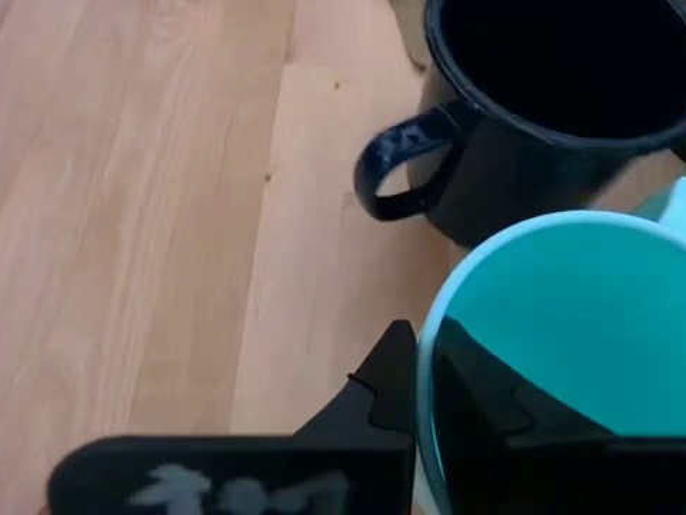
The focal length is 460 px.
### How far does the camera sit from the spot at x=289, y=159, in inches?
11 in from the camera.

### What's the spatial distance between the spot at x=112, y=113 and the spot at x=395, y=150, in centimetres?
It comes to 22 cm.

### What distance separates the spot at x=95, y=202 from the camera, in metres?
Depth: 0.27 m.

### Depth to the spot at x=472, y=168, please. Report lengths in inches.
Maybe 7 in.

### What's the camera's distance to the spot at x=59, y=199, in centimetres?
27 cm.

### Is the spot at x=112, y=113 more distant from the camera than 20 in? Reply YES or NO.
NO.

